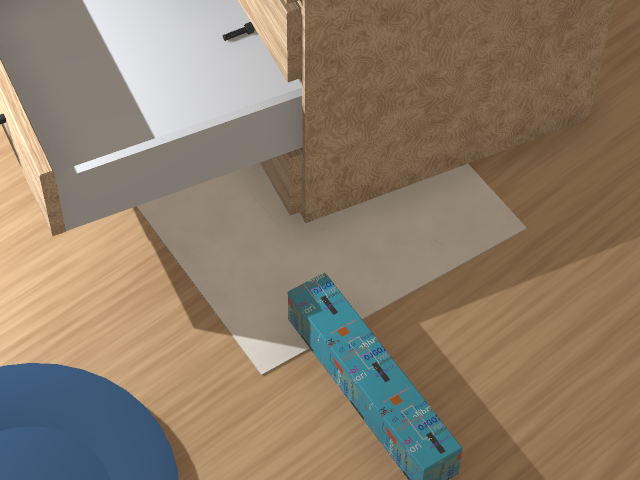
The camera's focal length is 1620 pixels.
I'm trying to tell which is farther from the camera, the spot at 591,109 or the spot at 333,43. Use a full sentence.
Ranking the spot at 591,109 and the spot at 333,43 by depth, the farther comes out as the spot at 591,109.

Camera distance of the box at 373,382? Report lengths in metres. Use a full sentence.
From where the picture was taken, the box at 373,382 is about 1.31 m away.

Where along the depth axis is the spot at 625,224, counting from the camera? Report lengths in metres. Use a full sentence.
Measured from the camera, the spot at 625,224 is 1.47 m away.

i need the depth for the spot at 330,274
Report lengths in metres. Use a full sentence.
Seen from the camera, the spot at 330,274 lies at a depth of 1.43 m.

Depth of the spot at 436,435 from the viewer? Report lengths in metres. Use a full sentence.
The spot at 436,435 appears at a camera distance of 1.28 m.

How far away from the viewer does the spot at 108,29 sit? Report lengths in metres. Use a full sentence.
From the look of it, the spot at 108,29 is 1.47 m from the camera.

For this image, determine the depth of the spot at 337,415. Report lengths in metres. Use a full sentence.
In this image, the depth of the spot at 337,415 is roughly 1.35 m.

